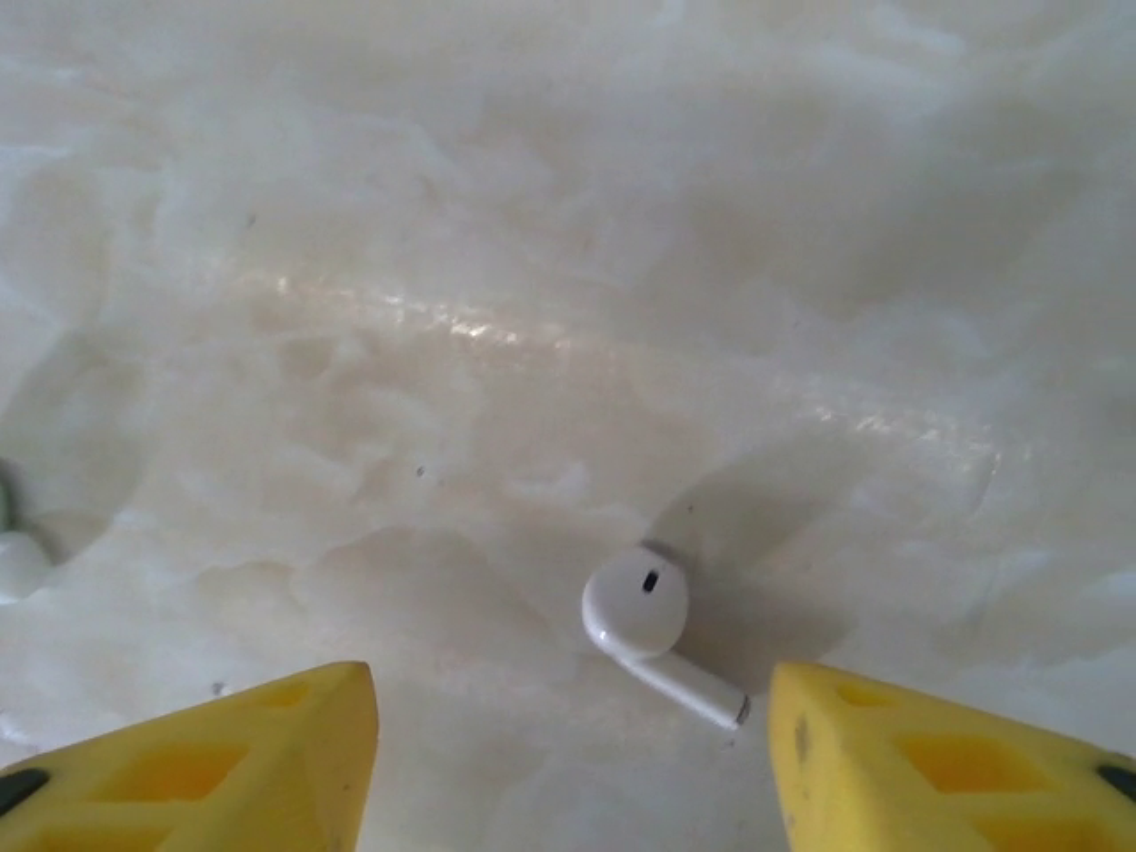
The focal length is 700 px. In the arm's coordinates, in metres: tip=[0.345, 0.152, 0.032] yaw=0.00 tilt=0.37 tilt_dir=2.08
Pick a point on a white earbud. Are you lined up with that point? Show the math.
White earbud: pixel (643, 615)
Spot straight below the gripper: (596, 632)
Offset right in the picture ≈ 0.007 m
Offset up in the picture ≈ 0.004 m
Picture right, in the arm's axes = (cos(yaw), sin(yaw)) = (cos(0.00), sin(0.00)) = (1.000, 0.000)
Picture up, in the arm's axes = (-sin(yaw), cos(yaw)) = (0.000, 1.000)
Move = offset right · picture right + offset up · picture up = 0.007 · (1.000, 0.000) + 0.004 · (0.000, 1.000) = (0.007, 0.004) m
New position = tip + move = (0.345, 0.152) + (0.007, 0.004) = (0.352, 0.156) m
Distance to move = √(0.007² + 0.004²) = 0.008 m
Lined up (within 0.02 m)? 0.008 < 0.02, so yes
